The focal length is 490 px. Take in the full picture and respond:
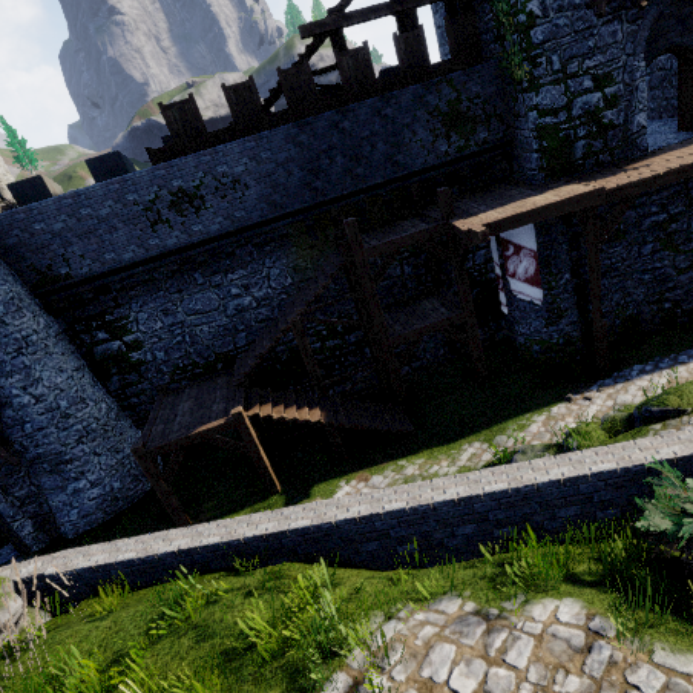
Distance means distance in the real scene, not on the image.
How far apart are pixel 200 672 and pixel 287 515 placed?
242 cm

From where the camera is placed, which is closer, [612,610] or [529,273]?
[612,610]

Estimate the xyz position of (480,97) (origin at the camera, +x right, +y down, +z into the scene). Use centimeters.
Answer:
(469, -858, 1705)

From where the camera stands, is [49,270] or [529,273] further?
[49,270]

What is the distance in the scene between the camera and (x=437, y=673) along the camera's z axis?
477 cm

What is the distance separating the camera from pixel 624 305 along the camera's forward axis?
55.6ft

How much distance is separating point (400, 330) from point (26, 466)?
1346cm

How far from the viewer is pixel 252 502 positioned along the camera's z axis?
15.6 metres

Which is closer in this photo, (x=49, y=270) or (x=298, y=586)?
(x=298, y=586)

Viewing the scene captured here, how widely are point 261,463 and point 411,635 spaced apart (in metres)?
10.3

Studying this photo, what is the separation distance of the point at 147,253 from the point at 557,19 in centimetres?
1473

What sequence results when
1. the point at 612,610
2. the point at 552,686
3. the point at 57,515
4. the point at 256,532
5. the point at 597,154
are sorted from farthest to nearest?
the point at 57,515, the point at 597,154, the point at 256,532, the point at 612,610, the point at 552,686

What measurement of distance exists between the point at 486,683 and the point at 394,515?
280 cm

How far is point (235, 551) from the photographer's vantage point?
305 inches

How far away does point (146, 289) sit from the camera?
18094 millimetres

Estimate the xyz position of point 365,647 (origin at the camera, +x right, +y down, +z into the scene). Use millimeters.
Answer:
(223, 3340, 5291)

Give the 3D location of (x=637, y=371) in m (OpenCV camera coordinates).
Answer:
(9.41, 0.83, 15.22)

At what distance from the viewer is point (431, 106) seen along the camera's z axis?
16.9 meters

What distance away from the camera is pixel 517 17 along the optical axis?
48.7 ft

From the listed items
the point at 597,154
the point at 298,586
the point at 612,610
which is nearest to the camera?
the point at 612,610

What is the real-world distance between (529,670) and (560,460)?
3134 millimetres

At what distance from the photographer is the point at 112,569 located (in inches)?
321

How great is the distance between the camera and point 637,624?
14.0 feet
